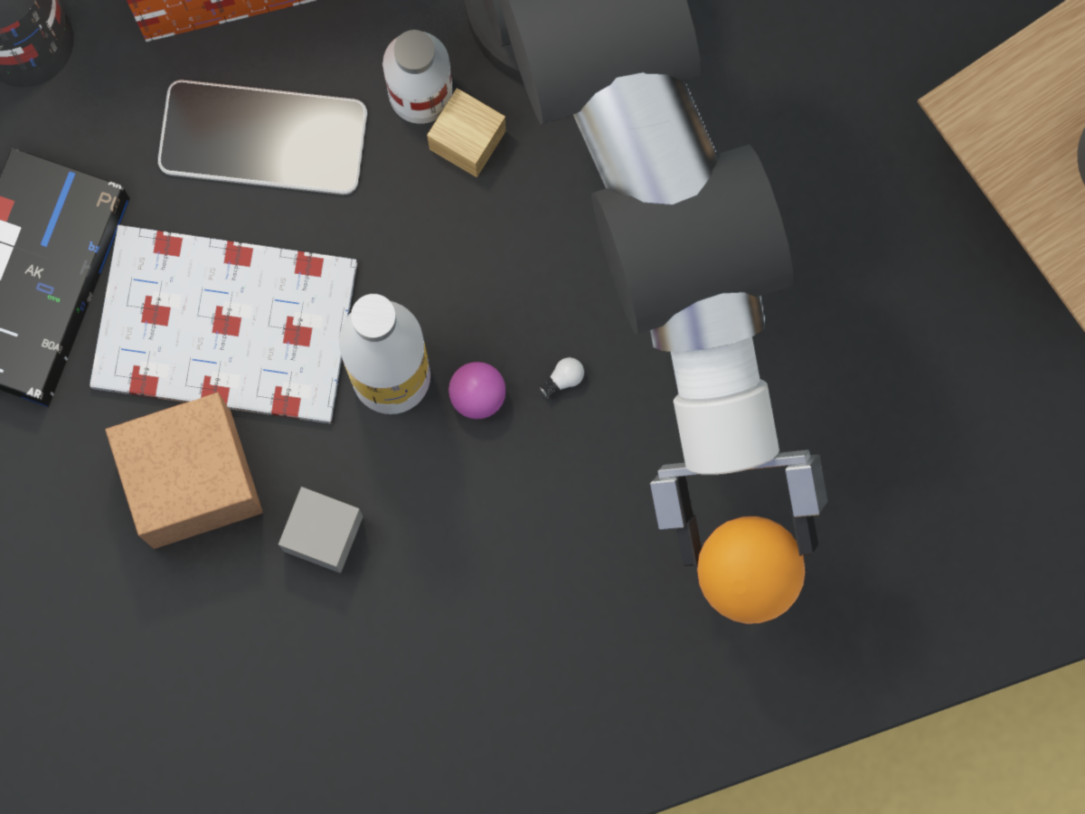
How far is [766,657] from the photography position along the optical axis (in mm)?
2168

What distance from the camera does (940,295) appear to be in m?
2.213

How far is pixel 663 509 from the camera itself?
2076mm

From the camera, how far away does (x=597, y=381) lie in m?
2.202

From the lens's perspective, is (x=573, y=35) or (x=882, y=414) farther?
(x=882, y=414)

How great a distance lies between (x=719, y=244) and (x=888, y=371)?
0.920 ft

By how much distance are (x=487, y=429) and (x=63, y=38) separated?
17.34 inches

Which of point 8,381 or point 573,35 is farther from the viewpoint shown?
point 8,381

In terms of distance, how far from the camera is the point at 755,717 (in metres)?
2.160

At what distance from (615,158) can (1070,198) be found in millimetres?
387

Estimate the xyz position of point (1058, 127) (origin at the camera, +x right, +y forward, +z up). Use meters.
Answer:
(0.387, 2.170, 0.209)

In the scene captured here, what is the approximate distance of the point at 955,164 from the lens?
2.230 m

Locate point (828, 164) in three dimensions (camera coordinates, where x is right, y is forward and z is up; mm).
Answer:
(221, 2230, 187)

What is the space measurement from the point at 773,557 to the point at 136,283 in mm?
536

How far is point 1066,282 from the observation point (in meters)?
2.151

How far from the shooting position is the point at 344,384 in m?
2.202
